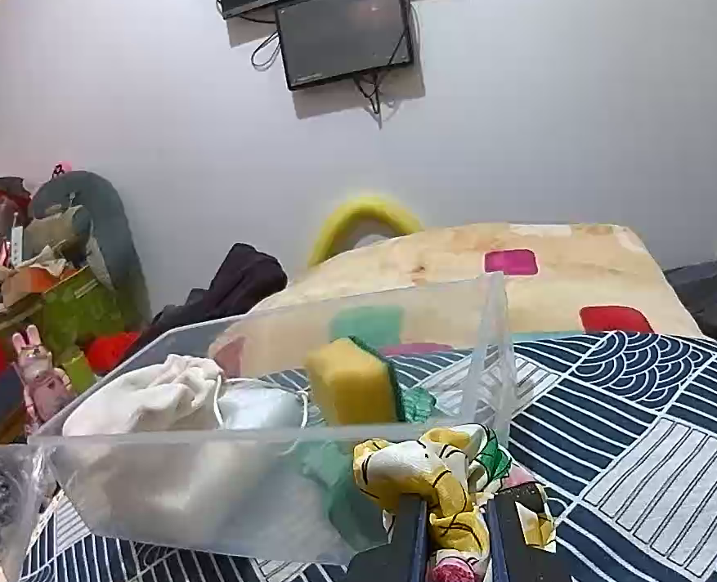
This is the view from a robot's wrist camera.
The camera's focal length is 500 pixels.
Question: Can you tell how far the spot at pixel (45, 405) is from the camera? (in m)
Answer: 1.024 m.

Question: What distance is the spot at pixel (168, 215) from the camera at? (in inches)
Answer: 69.6 in.

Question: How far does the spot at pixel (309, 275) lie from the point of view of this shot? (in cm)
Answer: 90.7 cm.

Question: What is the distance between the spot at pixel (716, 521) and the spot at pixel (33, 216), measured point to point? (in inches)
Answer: 85.8 in.

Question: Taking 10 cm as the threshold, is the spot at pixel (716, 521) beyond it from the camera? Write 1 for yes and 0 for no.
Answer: 1

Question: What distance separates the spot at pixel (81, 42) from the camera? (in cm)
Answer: 156.6 cm.

